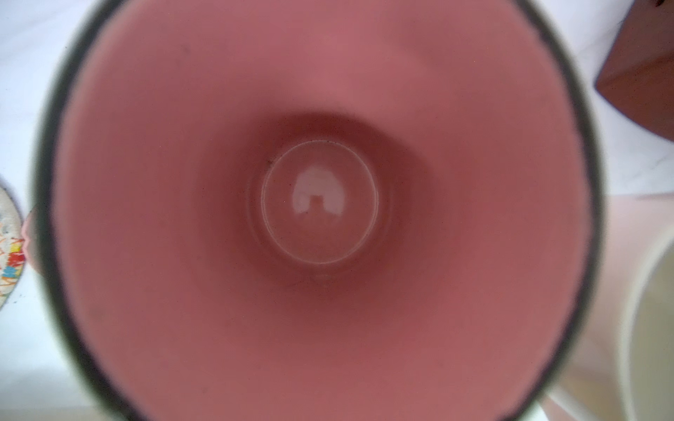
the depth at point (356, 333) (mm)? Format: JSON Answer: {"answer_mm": 68}
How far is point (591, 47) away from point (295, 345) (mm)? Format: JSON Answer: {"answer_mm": 271}
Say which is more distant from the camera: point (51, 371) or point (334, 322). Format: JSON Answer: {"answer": "point (51, 371)"}
